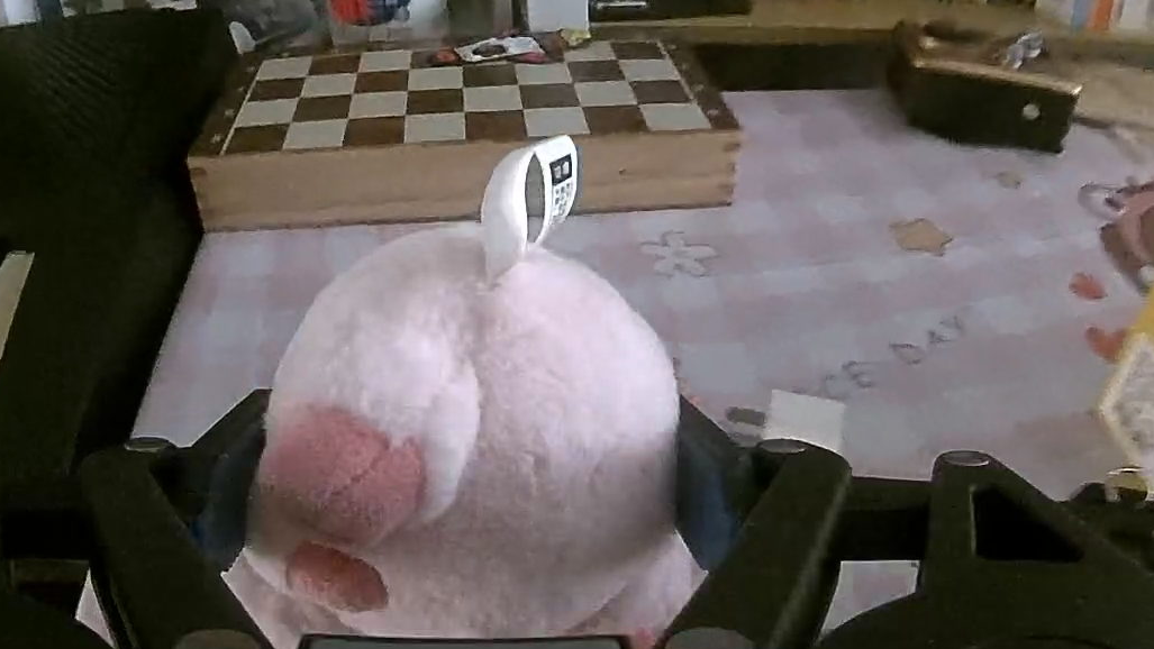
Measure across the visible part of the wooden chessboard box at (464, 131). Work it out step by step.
True size ≈ 28.4 cm
Endpoints: (196, 144), (733, 120)
Apparent size = √((733 - 196)² + (144 - 120)²) = 538 px
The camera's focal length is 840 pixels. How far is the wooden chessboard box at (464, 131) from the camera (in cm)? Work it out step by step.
Depth = focal length · true size / apparent size = 840 · 28.4 / 538 = 44.3 cm
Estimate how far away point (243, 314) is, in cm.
38.3
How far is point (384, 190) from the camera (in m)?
0.427
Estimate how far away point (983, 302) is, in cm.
35.6
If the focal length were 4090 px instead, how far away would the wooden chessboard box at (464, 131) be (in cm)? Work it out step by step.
Depth = focal length · true size / apparent size = 4090 · 28.4 / 538 = 215.9 cm
